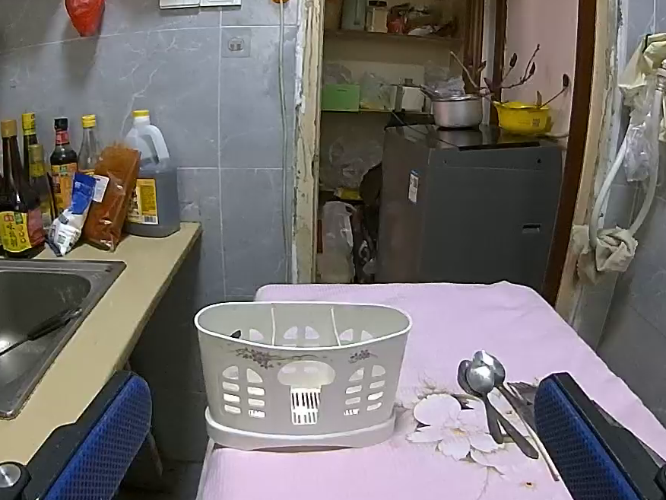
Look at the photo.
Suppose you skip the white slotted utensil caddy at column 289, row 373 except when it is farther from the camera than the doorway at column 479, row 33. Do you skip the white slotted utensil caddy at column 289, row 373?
yes
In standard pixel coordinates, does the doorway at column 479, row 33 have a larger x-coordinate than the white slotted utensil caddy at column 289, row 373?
yes
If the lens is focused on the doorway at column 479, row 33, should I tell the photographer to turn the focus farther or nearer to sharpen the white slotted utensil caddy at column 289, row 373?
nearer
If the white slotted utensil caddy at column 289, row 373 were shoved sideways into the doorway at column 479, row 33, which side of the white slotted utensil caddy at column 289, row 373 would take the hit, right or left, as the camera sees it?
right
